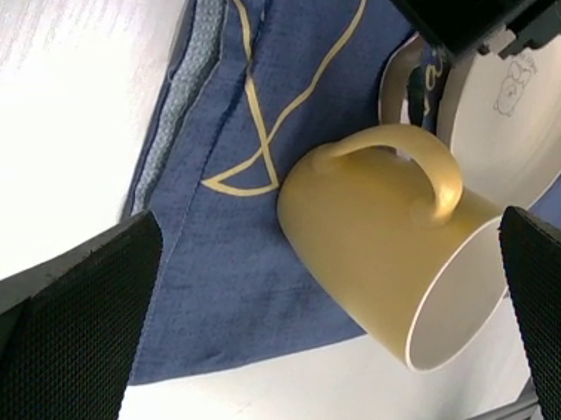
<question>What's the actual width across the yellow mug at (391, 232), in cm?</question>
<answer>11.5</answer>
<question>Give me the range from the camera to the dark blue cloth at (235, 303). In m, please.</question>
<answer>0.293</answer>
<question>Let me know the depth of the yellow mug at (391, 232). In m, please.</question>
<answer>0.235</answer>
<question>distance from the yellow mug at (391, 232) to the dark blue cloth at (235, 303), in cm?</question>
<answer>10.4</answer>
